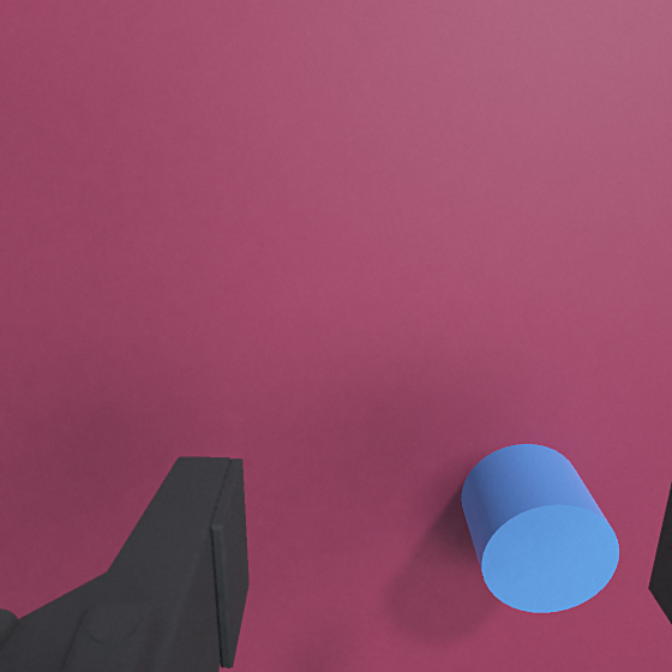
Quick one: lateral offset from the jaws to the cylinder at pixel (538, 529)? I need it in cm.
Right: 3.0 centimetres.
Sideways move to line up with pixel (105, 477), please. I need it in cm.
Left: 8.5 centimetres.
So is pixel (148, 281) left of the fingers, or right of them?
Left.
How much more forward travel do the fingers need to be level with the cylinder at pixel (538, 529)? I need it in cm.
4.3 centimetres.
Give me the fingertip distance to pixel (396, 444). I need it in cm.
7.4 centimetres.
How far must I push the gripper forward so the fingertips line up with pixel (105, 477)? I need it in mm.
70 millimetres.
